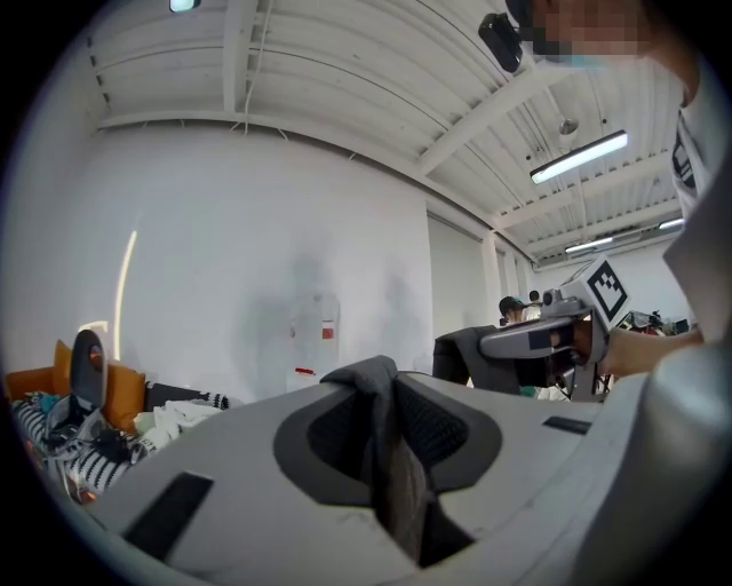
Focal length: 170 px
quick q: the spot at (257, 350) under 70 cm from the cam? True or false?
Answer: false
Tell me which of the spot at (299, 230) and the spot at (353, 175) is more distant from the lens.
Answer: the spot at (353, 175)
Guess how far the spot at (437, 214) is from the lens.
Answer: 214.8 cm
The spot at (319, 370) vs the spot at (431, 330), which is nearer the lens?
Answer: the spot at (319, 370)
